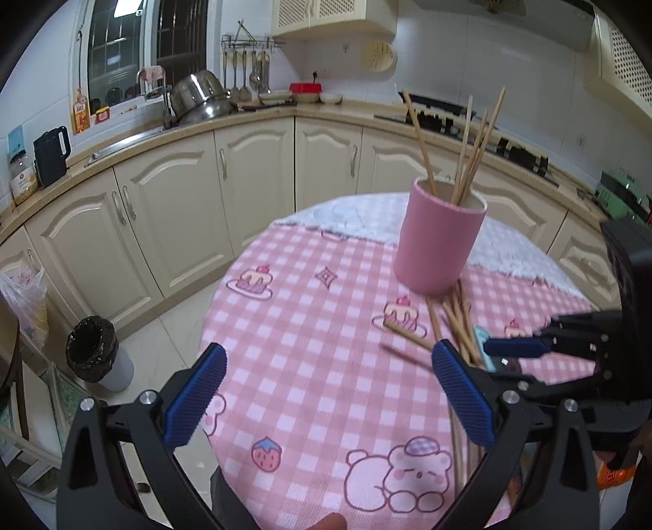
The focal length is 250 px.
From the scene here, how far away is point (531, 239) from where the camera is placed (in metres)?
0.626

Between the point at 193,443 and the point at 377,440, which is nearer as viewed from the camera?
the point at 377,440

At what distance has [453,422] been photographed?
0.157 metres

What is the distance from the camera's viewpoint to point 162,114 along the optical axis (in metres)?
0.961

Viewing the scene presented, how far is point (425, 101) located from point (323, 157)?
1.745 feet

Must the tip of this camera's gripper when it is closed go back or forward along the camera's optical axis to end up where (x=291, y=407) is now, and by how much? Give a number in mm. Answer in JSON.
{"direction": "forward", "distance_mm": 38}

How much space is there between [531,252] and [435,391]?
354mm

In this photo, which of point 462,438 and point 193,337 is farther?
point 193,337

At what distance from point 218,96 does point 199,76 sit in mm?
173

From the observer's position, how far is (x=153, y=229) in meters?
0.820

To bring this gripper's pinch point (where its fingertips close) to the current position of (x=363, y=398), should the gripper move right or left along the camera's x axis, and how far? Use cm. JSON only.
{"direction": "right", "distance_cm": 2.7}

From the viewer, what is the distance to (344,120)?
899mm

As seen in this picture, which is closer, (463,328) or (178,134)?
(463,328)

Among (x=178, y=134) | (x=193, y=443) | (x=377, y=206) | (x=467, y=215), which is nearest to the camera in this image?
(x=467, y=215)

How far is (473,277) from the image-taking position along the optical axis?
292 millimetres

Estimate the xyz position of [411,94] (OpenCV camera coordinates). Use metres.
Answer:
(0.333, -0.712, 0.777)

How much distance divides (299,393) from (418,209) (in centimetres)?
19.2

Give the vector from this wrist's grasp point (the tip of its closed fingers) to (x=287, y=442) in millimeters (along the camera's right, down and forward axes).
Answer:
(-29, 85, 17)

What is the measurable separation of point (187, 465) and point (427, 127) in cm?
151.4

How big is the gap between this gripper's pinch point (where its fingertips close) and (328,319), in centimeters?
10.6

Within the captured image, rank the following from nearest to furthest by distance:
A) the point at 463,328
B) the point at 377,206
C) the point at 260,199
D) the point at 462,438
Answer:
1. the point at 462,438
2. the point at 463,328
3. the point at 377,206
4. the point at 260,199

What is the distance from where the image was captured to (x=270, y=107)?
3.170ft

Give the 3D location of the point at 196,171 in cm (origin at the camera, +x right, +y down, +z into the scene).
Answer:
(-53.4, -41.0, 85.3)

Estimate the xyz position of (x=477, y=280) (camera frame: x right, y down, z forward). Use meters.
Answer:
(0.196, 0.009, 0.288)

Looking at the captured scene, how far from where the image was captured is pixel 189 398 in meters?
0.071

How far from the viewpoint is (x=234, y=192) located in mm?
1054

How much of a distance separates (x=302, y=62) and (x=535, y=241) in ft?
6.189
